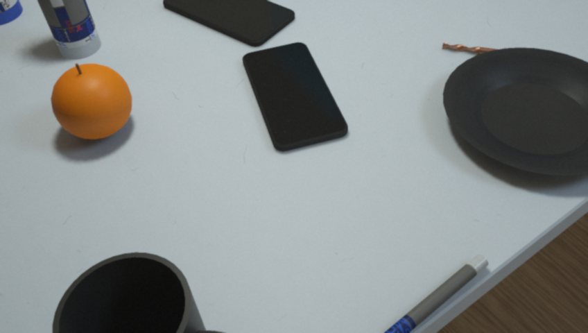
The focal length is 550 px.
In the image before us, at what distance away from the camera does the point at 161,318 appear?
0.336 meters

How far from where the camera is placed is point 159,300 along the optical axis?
0.320 m

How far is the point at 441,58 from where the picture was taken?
56.3 centimetres

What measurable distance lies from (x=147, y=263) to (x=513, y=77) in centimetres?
39.6

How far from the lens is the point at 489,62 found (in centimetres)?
53.1

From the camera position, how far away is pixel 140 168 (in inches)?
19.02

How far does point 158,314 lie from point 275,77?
0.927 feet

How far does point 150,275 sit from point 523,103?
37.4 cm

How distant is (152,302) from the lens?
1.052 ft

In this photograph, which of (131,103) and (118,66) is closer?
(131,103)

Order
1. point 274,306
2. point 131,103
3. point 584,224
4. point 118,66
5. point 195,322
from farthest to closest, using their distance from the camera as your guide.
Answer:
point 584,224
point 118,66
point 131,103
point 274,306
point 195,322

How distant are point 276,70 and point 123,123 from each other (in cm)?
15.7

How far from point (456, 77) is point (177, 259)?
300 mm

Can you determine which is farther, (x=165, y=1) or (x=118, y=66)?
(x=165, y=1)

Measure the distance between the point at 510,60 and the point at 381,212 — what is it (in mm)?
218

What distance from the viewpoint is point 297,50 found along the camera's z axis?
0.571 m

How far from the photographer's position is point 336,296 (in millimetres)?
391

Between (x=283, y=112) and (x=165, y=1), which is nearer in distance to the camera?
(x=283, y=112)

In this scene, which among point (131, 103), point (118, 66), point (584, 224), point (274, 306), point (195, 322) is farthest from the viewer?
point (584, 224)

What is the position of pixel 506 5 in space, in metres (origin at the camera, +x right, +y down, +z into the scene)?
(0.238, -0.180, 0.620)

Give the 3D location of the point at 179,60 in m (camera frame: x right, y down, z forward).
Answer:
(-0.121, -0.112, 0.584)

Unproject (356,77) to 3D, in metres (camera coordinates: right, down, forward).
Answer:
(0.062, -0.089, 0.550)

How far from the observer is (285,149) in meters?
0.484
